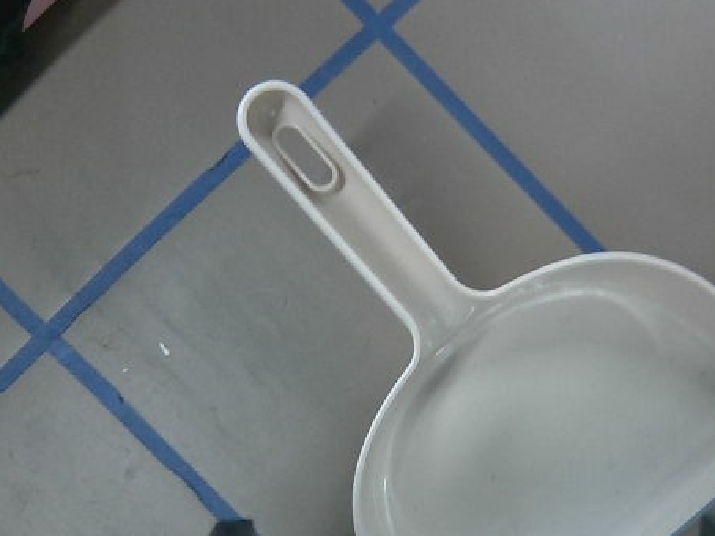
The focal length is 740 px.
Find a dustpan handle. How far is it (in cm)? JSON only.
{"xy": [402, 284], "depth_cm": 35.2}
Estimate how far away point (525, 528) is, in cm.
38.7
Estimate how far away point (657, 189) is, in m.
0.39
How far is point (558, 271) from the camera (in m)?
0.36
